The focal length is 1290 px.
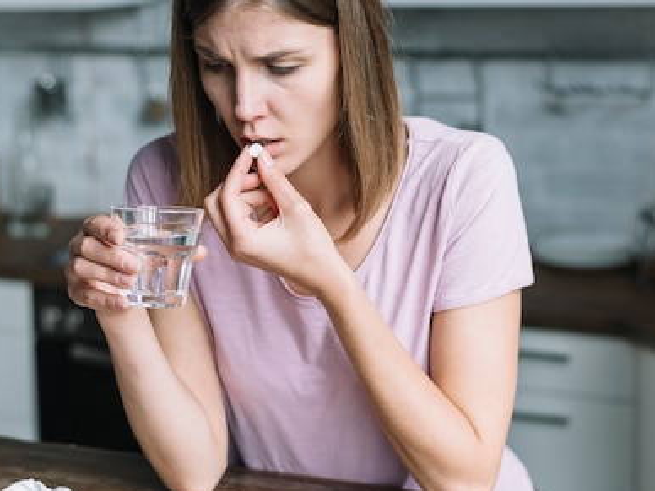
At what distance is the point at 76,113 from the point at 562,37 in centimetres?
152

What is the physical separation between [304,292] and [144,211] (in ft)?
1.34

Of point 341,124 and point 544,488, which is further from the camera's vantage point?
point 544,488

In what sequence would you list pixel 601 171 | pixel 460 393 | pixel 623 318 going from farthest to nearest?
pixel 601 171, pixel 623 318, pixel 460 393

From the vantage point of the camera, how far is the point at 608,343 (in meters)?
2.85

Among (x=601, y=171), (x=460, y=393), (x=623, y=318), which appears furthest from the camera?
(x=601, y=171)

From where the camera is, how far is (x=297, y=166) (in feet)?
5.59

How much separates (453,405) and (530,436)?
1.36m

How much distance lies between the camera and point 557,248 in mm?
3300

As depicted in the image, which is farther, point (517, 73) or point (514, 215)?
point (517, 73)

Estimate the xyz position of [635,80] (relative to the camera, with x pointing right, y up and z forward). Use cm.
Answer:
(81, 43, 334)

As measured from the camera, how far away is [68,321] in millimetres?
3352

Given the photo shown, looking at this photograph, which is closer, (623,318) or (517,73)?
(623,318)

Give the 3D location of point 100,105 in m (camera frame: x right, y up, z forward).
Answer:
(-0.69, 0.43, 3.95)

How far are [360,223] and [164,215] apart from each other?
420 millimetres

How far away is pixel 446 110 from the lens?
3.53m

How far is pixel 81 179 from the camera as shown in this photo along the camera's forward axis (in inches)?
158

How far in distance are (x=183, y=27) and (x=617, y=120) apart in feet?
6.23

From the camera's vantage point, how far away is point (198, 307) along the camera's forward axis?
6.15ft

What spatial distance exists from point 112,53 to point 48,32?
0.25 metres

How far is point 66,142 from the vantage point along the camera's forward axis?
13.1 feet

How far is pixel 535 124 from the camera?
3459 millimetres

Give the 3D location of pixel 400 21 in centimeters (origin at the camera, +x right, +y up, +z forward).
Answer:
(20, 62, 352)
